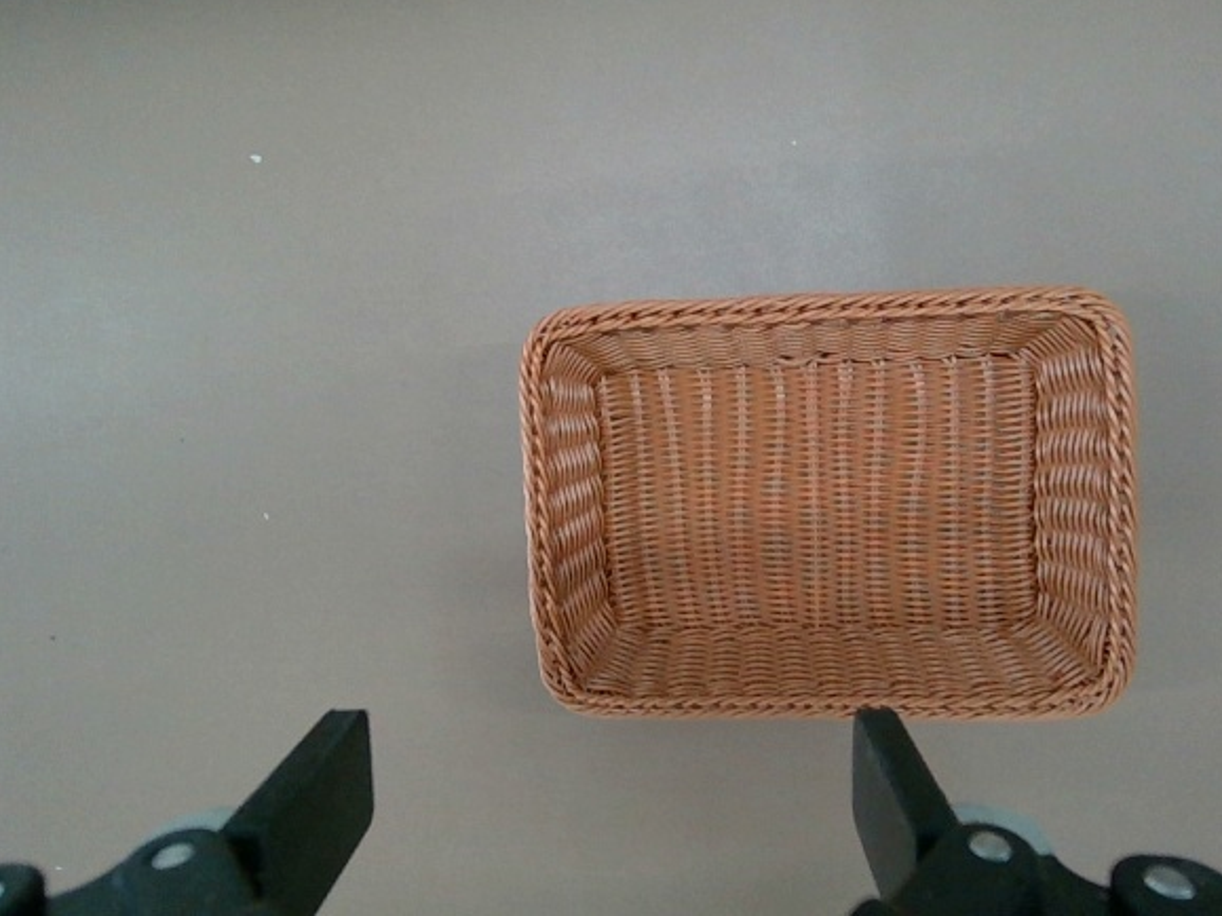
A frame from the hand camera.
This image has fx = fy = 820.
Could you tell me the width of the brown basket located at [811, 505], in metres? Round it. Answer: 0.24 metres
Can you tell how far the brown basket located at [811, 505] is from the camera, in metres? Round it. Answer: 0.52 metres
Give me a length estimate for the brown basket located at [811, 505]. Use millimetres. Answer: 338 millimetres
